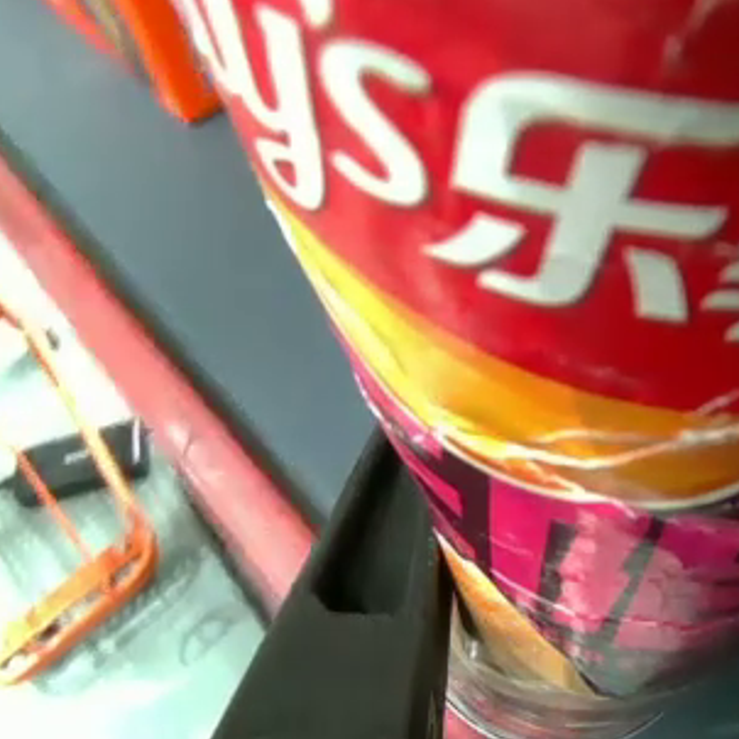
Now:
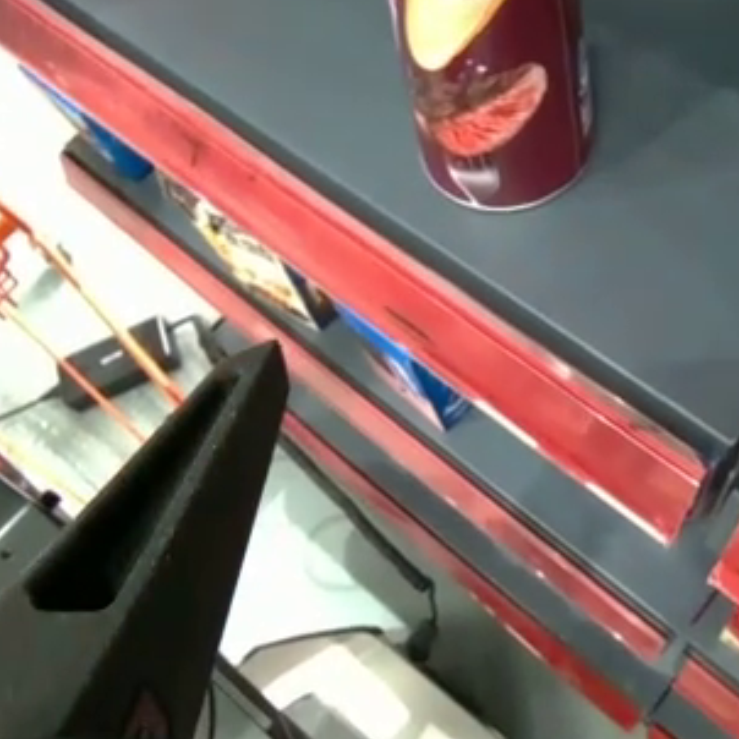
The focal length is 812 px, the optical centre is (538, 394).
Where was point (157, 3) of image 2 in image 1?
[186, 244]
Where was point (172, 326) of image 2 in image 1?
[147, 431]
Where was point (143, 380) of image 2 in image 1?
[103, 486]
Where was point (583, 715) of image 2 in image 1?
out of view
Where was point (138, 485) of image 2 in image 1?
on the gripper
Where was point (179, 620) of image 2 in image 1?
on the gripper
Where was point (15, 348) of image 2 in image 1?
out of view
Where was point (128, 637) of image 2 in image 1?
on the gripper
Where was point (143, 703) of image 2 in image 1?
on the gripper
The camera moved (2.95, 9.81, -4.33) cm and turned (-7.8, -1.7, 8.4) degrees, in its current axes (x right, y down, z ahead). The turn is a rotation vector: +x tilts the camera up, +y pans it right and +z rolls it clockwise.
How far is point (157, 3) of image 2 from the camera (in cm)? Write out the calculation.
In image 1: (186, 244)
Lens distortion: small
Without the rotation = (186, 244) rotated by (7.8, 1.7, -8.4) degrees = (177, 182)
Shift in y = 182 - 3 = 179 px
Pixels from centre = 182 - 394 = -212 px
Depth = (focal length * move down - pixels from centre * move ahead) / shift = (812 * 9.81 - (-212) * (-4.33)) / 179 = (7965.72 - 917.96) / 179 = 7047.76 / 179 = 39.4 cm
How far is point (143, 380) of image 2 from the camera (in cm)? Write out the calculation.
In image 1: (103, 486)
Lens distortion: small
Without the rotation = (103, 486) rotated by (7.8, 1.7, -8.4) degrees = (148, 434)
Shift in y = 434 - 380 = 54 px
Pixels from centre = 434 - 394 = 40 px
Depth = (focal length * move down - pixels from centre * move ahead) / shift = (812 * 9.81 - 40 * (-4.33)) / 54 = (7965.72 - (-173.2)) / 54 = 8138.92 / 54 = 150.7 cm
